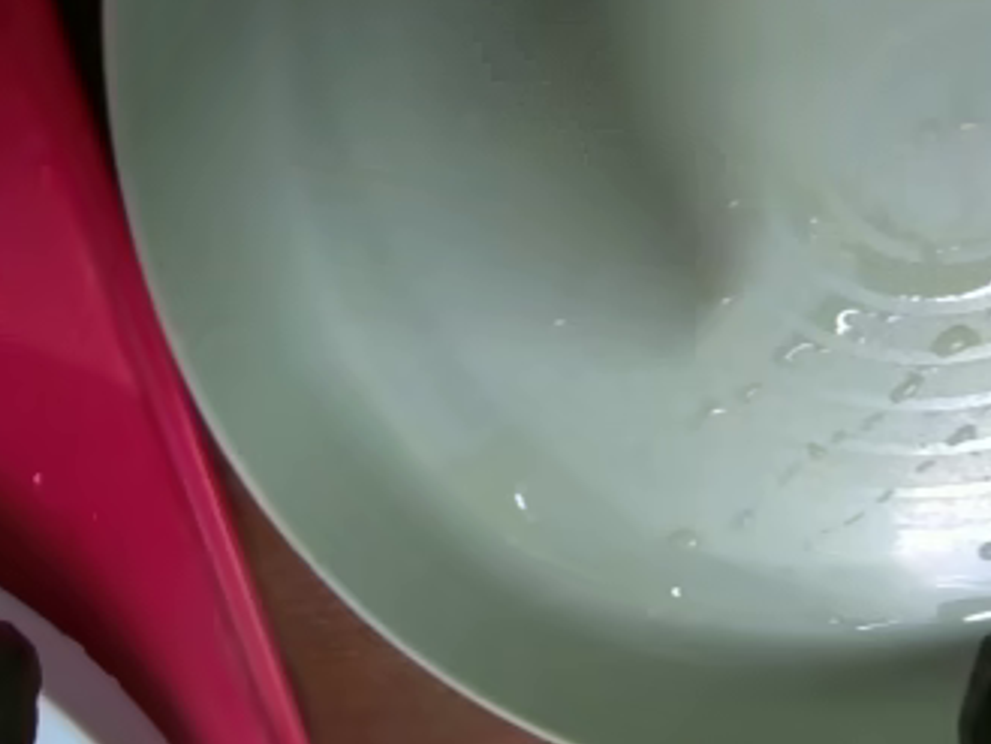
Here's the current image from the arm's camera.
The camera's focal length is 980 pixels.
forward TCP travel left to the pale green plate at (793, 170): 0.047 meters.
alignment offset from the gripper axis to the pale green plate at (793, 170): 0.037 meters to the right; 0.037 meters up.
